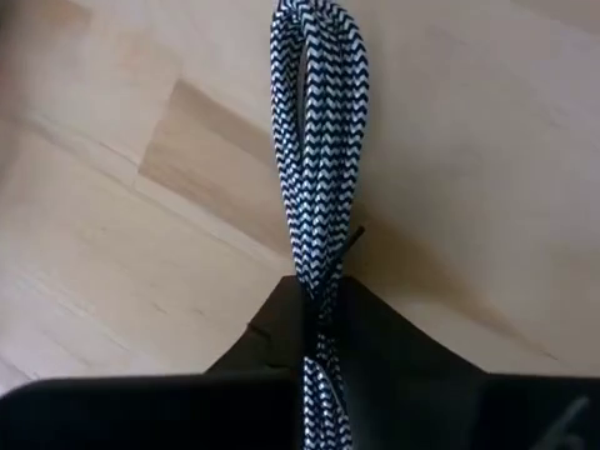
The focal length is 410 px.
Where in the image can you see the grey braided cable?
(315,175)

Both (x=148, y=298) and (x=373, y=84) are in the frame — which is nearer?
(x=373, y=84)

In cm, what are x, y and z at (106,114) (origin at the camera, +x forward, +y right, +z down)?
(11.9, -5.7, -3.3)

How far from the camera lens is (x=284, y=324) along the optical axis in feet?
0.251

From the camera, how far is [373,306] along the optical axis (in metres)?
0.086

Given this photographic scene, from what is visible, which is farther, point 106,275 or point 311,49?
point 106,275

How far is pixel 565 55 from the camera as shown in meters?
0.090

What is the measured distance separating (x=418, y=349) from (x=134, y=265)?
88 millimetres

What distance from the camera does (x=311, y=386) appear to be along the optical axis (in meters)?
0.098

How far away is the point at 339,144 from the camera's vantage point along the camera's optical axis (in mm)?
94

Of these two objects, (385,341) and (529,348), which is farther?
(529,348)

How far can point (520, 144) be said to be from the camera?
0.093 meters

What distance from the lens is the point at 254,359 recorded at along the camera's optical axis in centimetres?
6.4

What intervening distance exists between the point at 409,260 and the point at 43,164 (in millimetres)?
115

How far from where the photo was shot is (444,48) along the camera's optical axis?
0.095m

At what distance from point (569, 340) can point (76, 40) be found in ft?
0.510

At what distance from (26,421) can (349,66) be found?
87 millimetres

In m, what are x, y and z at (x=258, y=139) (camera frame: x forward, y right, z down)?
(0.108, -0.011, -0.023)
